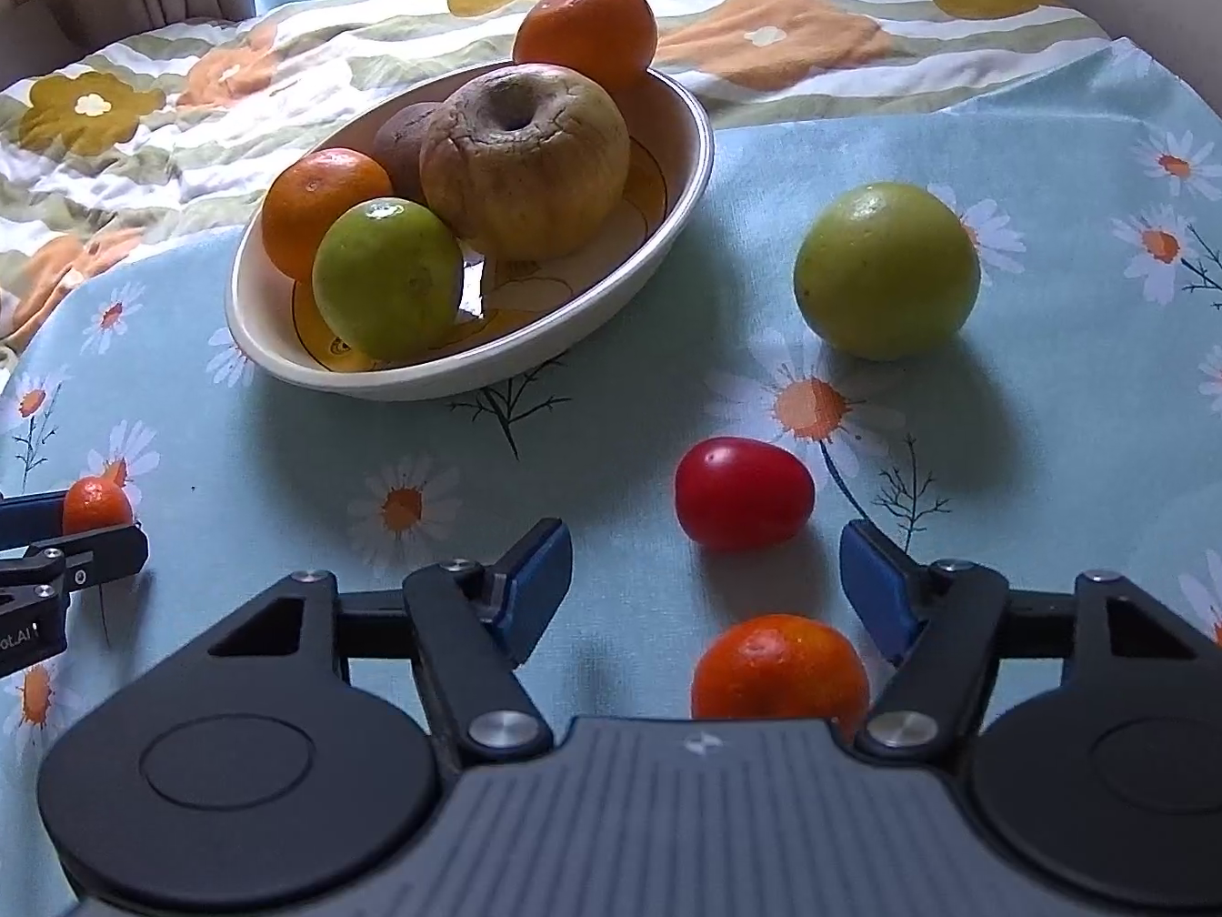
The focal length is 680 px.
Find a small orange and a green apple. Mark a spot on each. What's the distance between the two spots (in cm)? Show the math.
Small orange: at (321, 184), depth ~ 22.3 cm
Green apple: at (886, 270), depth ~ 18.3 cm
Difference across the image ~ 20.1 cm
Depth difference = 22.3 - 18.3 = 4.0 cm
Total distance = sqrt(difference across the image**2 + depth difference**2) = sqrt(20.1**2 + 4.0**2) = 20.5 cm
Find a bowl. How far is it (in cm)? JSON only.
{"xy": [513, 340], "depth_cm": 18.2}
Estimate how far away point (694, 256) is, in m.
0.25
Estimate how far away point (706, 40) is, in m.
0.73
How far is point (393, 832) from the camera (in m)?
0.04
